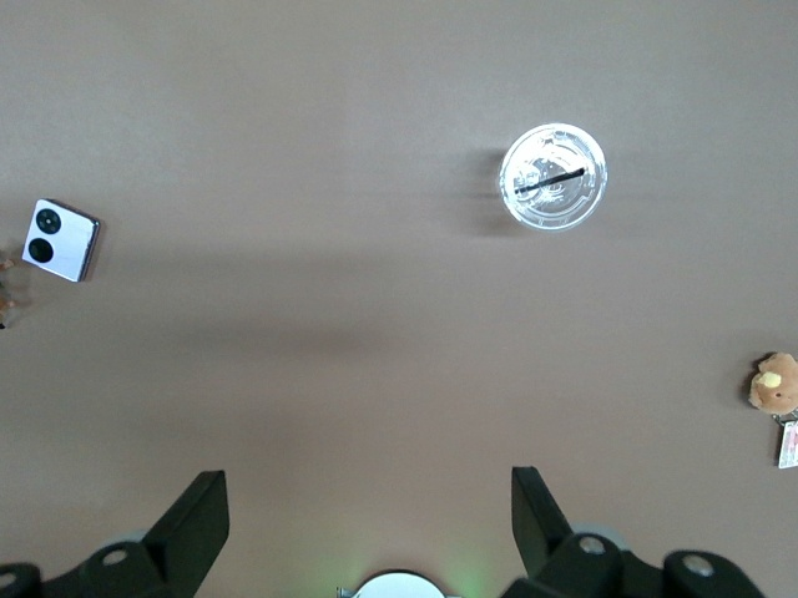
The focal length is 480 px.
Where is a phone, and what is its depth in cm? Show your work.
Position in the image: (64, 241)
Endpoints: (29, 228), (93, 252)
Size in pixels = √((93 − 29)² + (252 − 228)²) = 68 px
True size ≈ 8.1 cm
Distance from the camera = focal length × true size / size in pixels = 480 × 8.1 / 68 = 57.2 cm
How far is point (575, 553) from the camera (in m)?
0.102
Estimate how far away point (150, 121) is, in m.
0.581
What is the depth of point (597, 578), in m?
0.094
